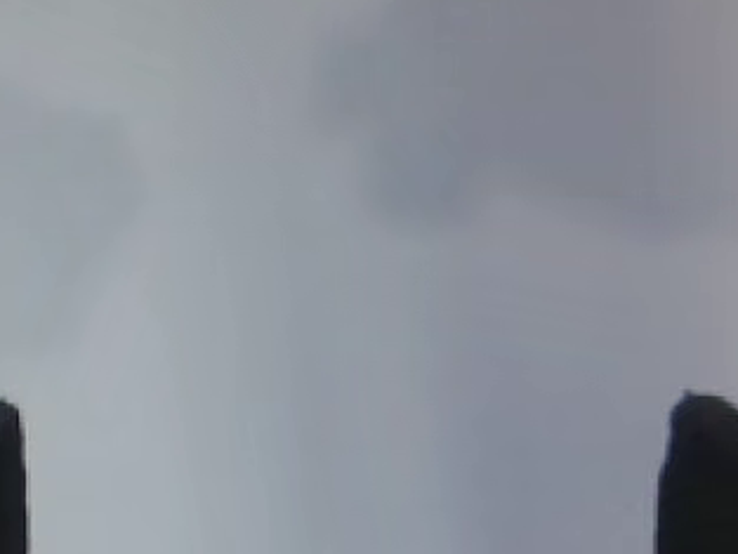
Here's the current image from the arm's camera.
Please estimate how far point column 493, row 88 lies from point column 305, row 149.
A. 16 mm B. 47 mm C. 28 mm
B
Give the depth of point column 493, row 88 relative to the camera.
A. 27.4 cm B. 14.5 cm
A
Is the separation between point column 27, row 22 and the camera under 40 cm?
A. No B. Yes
B
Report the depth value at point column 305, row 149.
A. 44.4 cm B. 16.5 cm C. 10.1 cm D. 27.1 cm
D
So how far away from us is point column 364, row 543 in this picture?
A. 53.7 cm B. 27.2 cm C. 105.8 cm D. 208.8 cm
B
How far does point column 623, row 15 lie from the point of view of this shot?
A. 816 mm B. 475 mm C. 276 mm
C
